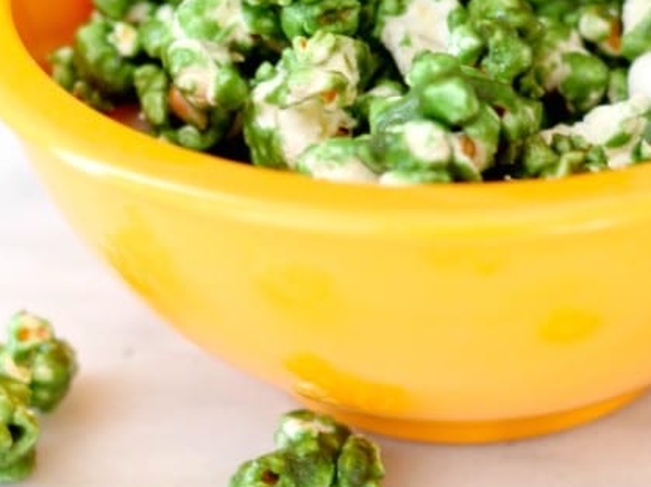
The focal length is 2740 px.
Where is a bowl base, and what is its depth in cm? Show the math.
Pixel: (475, 426)
Opposite edges: (313, 406), (639, 397)
Size in the image = sqrt((639 - 313)^2 + (406 - 397)^2) = 326 px
True size ≈ 5.8 cm
Distance from the camera = focal length * true size / size in the image = 2740 * 5.8 / 326 = 48.7 cm
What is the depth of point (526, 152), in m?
0.466
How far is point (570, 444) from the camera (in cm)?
48.8
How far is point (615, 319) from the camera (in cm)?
44.9
